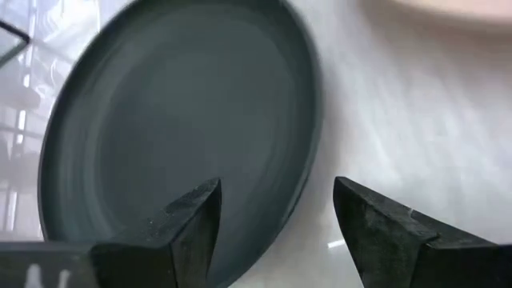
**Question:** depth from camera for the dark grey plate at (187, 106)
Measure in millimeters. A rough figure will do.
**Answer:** 181 millimeters

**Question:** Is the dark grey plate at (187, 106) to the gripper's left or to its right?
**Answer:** Left

